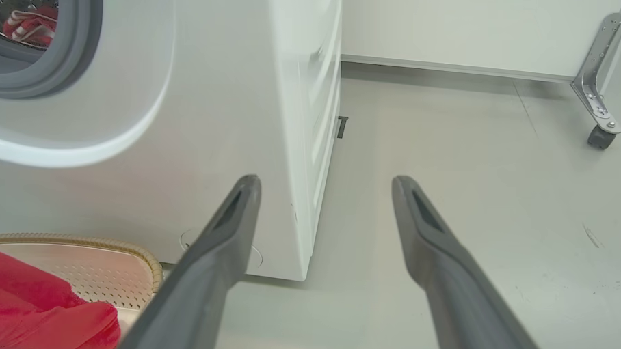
(1) Give me the range from the camera to the point at 79,152. I need it in mm. A rough figure will do. Return JSON.
Solution: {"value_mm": 344}
(2) I want to know how far the point at 587,74 is from the camera. I need it in mm. A rough figure will do. Return JSON.
Solution: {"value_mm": 719}
(3) Locate a caster with one point. Return JSON.
Solution: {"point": [601, 138]}
